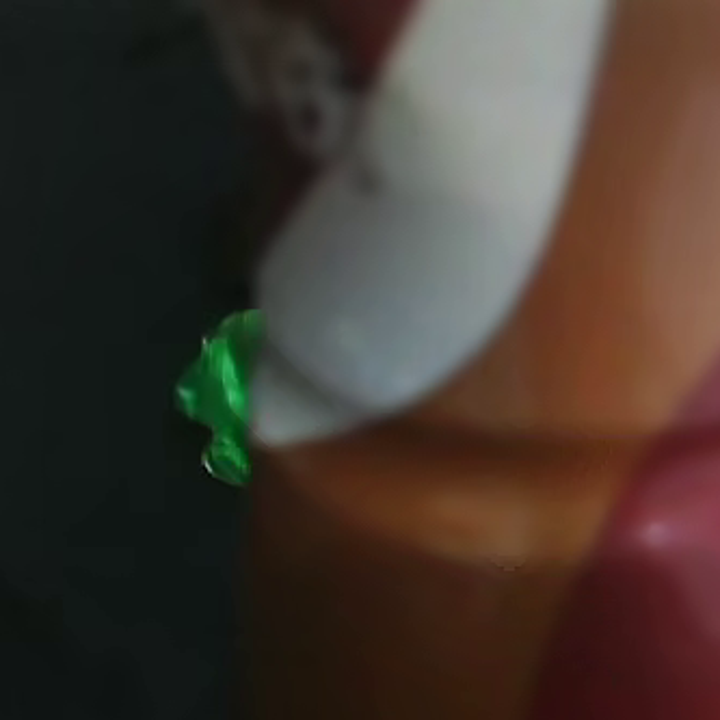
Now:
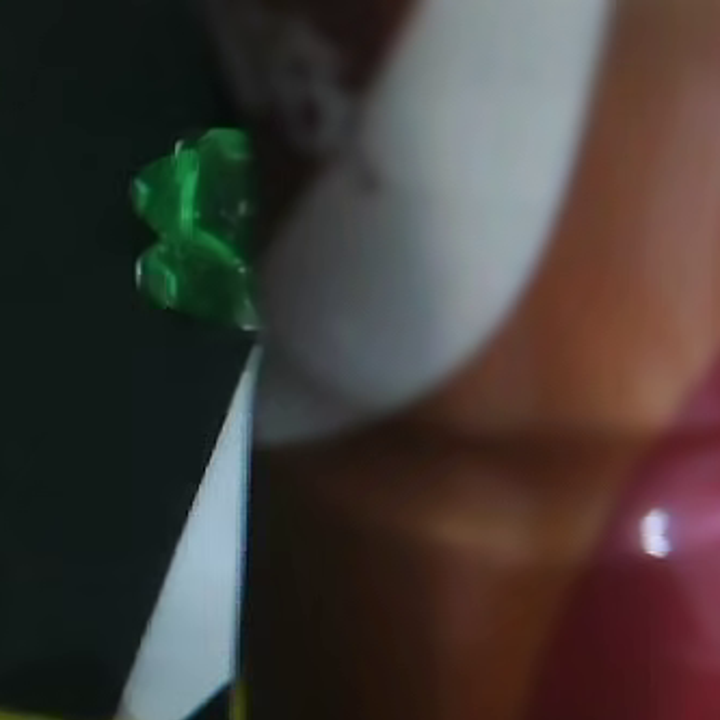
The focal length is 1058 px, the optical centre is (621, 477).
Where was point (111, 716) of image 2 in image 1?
out of view
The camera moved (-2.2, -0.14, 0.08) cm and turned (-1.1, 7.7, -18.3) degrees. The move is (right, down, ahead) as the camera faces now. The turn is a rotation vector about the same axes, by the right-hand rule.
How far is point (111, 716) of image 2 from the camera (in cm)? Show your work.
Match in image 1: out of view, so can't triangulate
Estimated depth ≈ 38.4 cm
